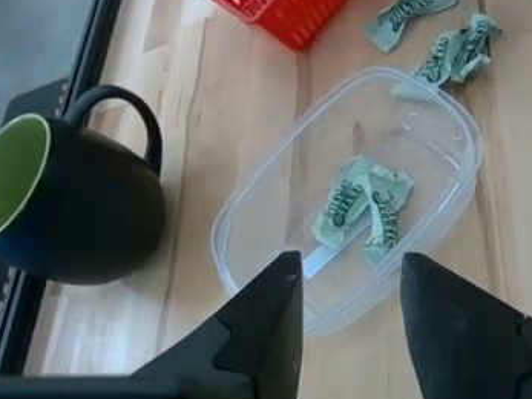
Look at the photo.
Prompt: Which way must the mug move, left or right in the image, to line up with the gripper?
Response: Right.

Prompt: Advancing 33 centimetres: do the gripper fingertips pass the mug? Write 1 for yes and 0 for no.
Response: 1

